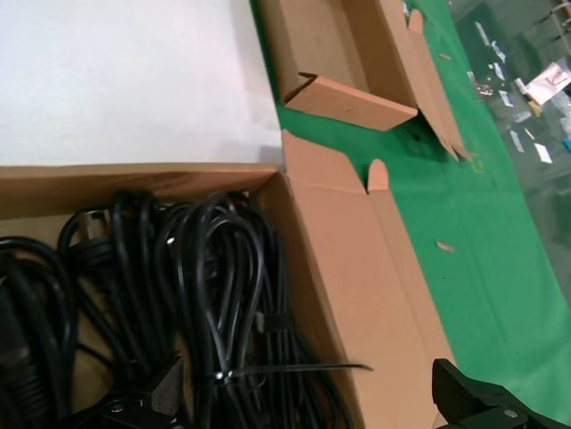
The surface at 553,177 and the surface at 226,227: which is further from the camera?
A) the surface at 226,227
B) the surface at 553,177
B
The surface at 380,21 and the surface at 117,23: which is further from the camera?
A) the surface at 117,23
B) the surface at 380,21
B
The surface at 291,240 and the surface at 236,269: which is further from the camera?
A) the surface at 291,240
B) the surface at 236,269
A
